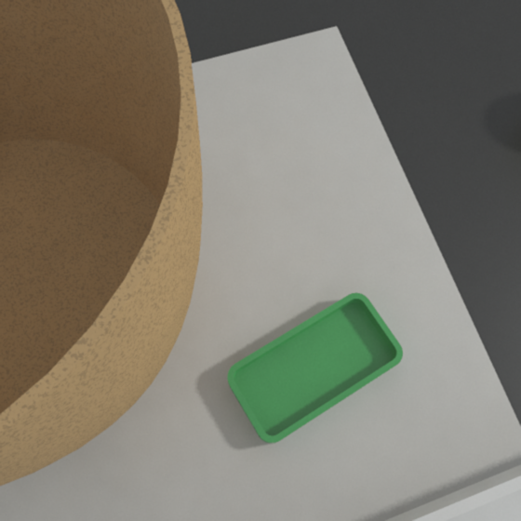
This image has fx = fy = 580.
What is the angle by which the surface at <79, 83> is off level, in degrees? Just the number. 82
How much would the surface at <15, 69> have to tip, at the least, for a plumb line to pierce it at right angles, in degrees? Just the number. 82
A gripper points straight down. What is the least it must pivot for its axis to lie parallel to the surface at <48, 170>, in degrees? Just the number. 90
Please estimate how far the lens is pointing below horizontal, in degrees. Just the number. 71
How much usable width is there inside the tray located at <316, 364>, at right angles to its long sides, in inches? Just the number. 1.3
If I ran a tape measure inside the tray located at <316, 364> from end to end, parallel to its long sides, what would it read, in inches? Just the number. 2.8
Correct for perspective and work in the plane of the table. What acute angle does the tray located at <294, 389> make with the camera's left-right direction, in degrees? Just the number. 32
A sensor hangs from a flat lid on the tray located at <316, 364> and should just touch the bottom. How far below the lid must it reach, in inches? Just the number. 0.3
